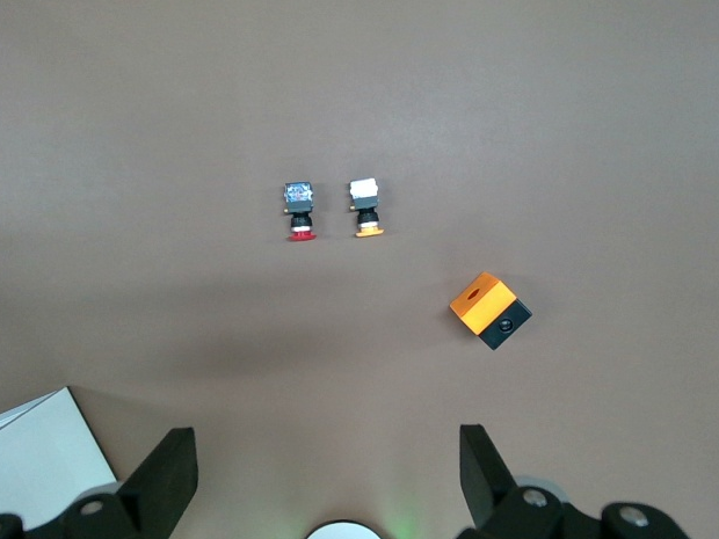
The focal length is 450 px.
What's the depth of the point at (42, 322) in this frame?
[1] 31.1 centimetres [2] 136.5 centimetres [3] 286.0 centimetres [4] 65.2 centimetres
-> 4
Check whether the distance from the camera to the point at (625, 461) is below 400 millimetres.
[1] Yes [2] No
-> 2
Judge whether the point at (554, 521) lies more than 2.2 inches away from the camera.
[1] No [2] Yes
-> 2
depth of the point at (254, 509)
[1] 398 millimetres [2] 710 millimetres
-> 2
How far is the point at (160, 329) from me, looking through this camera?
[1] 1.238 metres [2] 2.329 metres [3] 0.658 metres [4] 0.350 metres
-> 3
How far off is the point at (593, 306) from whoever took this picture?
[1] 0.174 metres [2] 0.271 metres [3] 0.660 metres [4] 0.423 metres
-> 3
